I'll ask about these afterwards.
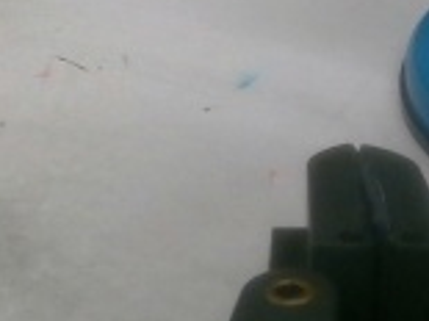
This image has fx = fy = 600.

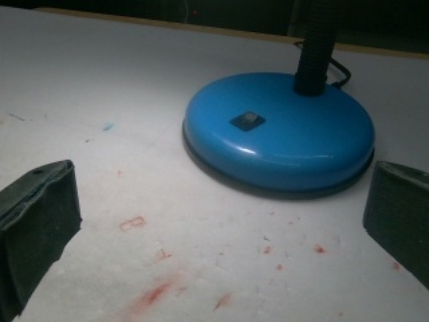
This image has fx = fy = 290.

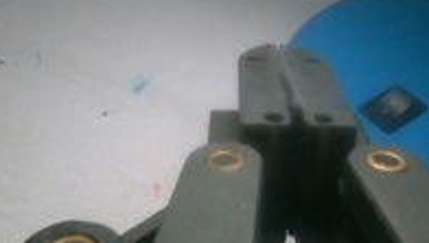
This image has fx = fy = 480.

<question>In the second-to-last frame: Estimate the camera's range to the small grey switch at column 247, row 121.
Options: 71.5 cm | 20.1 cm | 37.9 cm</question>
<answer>20.1 cm</answer>
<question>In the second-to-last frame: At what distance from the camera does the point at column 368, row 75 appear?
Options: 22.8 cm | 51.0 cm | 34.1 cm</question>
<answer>34.1 cm</answer>
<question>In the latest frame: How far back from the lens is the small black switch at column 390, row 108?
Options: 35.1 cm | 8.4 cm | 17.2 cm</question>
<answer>17.2 cm</answer>
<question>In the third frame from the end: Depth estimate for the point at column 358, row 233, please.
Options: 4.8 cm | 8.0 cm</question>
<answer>8.0 cm</answer>
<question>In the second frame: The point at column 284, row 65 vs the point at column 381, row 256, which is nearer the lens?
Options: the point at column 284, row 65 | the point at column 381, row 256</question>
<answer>the point at column 381, row 256</answer>
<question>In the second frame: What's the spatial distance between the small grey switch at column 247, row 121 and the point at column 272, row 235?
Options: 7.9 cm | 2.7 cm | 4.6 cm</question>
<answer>7.9 cm</answer>
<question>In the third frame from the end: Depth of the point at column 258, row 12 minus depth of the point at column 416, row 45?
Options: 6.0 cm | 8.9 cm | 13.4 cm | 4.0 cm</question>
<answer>8.9 cm</answer>
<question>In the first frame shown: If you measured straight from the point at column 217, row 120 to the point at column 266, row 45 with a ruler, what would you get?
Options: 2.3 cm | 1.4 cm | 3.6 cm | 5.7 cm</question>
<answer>5.7 cm</answer>
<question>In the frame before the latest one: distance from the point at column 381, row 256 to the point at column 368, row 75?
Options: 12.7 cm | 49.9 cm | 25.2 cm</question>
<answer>25.2 cm</answer>
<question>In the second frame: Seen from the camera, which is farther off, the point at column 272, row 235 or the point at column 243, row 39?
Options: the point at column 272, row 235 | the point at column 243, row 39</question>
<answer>the point at column 243, row 39</answer>
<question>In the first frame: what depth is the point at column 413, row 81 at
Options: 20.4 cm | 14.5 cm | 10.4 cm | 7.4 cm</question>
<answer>20.4 cm</answer>
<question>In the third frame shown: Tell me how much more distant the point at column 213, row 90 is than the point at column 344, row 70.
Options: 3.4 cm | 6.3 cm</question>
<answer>3.4 cm</answer>
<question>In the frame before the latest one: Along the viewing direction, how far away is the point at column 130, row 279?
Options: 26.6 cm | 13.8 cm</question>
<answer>13.8 cm</answer>
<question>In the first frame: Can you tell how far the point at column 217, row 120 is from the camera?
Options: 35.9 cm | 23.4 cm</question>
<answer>23.4 cm</answer>
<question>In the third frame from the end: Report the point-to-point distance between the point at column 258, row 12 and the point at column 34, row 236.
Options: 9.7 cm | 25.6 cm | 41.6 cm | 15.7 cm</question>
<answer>15.7 cm</answer>
